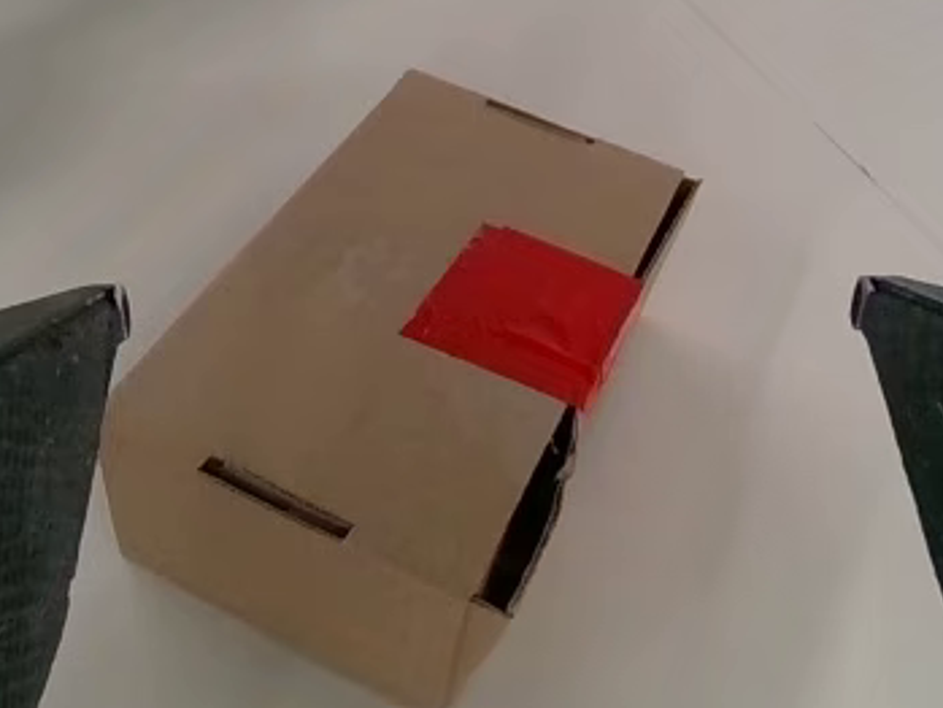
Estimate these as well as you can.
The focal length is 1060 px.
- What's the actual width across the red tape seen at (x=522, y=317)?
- Approx. 1.7 inches
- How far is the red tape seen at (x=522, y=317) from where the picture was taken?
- Approx. 9.7 inches
